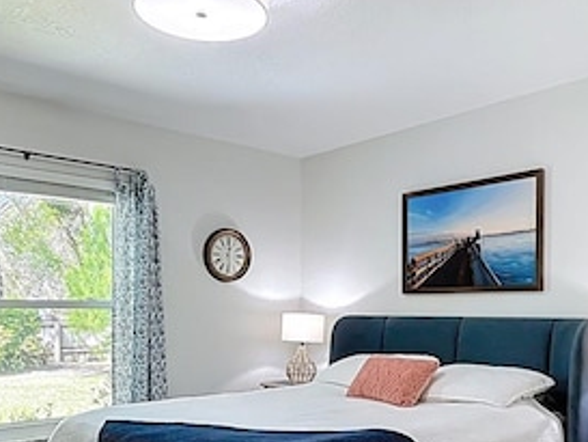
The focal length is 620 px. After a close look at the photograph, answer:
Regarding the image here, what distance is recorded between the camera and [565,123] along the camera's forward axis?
3.62 metres

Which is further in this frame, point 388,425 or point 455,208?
point 455,208

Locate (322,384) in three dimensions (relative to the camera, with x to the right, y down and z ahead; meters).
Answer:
(0.18, 1.06, 3.83)

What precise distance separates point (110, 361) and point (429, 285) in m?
2.20

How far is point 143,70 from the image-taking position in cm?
350

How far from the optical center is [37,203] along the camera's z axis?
399 centimetres

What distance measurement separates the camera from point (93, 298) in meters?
4.11

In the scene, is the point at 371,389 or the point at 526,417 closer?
the point at 526,417

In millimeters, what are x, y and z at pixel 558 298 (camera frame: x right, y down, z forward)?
(1539, 460, 3490)

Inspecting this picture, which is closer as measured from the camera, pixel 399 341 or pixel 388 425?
pixel 388 425

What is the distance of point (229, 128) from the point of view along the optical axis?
455cm

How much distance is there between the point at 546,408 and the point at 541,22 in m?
1.87

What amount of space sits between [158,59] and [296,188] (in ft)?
7.07

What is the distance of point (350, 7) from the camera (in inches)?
111

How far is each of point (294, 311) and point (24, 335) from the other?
7.00 ft

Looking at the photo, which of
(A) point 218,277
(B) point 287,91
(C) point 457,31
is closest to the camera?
(C) point 457,31

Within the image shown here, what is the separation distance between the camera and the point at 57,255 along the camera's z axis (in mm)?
4012

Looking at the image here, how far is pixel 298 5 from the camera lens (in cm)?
279

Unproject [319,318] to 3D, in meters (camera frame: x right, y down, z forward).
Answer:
(0.20, 0.75, 4.62)

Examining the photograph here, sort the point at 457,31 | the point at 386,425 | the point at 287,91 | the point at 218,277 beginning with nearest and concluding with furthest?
the point at 386,425
the point at 457,31
the point at 287,91
the point at 218,277

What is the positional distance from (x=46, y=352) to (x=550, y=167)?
10.8 feet

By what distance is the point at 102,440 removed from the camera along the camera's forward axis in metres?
2.37

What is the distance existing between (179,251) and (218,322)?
0.61 meters
